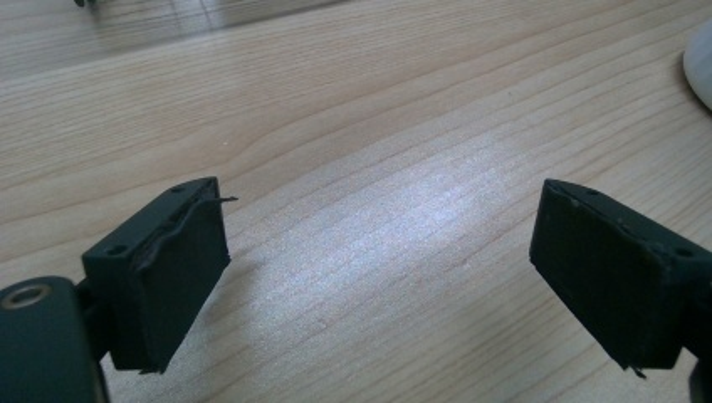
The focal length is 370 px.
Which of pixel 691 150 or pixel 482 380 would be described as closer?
pixel 482 380

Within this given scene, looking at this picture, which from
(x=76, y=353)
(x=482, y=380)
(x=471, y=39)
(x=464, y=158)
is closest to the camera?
(x=76, y=353)

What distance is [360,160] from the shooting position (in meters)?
0.136

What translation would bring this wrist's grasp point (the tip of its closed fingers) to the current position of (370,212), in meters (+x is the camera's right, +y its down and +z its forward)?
(-0.005, -0.004, 0.013)

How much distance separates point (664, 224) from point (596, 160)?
33mm

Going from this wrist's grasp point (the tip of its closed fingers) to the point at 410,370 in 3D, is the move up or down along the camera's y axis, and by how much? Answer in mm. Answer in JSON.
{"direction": "down", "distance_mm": 41}

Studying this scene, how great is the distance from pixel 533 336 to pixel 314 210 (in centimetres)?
8.0

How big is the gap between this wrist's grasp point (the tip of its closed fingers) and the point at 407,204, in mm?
19

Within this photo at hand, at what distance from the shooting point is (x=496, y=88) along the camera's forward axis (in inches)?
6.39

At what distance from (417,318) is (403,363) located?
14 millimetres

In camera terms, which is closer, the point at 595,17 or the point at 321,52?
the point at 321,52

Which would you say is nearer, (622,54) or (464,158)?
(464,158)

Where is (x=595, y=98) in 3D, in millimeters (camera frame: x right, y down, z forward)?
(110, -48, 166)

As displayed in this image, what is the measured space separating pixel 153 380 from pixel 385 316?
6.5cm

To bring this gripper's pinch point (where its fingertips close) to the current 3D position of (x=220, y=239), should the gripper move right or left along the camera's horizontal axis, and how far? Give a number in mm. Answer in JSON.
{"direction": "left", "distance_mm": 42}

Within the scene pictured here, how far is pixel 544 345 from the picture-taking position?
0.111m

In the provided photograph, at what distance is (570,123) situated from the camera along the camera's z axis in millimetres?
157

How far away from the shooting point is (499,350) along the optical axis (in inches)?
4.28

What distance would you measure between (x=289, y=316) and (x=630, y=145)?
15.6cm

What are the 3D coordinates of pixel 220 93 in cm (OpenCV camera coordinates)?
(-5.4, -4.3, 14.4)

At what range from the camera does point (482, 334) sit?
110 mm

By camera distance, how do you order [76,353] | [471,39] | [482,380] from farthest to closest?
[471,39] → [482,380] → [76,353]

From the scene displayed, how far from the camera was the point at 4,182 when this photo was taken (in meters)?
0.117

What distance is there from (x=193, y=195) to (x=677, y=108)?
21.0 cm

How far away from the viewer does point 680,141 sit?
0.520ft

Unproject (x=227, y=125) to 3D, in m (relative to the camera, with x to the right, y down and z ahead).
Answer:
(-0.049, -0.029, 0.137)

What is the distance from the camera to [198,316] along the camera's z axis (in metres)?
0.104
